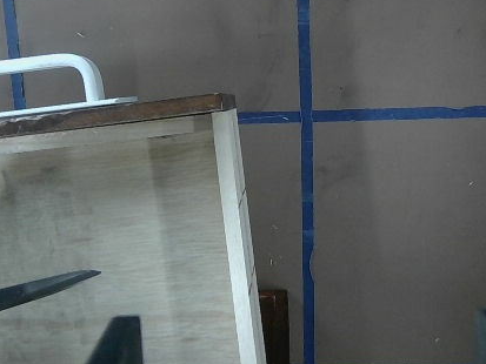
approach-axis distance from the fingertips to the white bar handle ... 16.5 cm
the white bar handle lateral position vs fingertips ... left: 13.1 cm
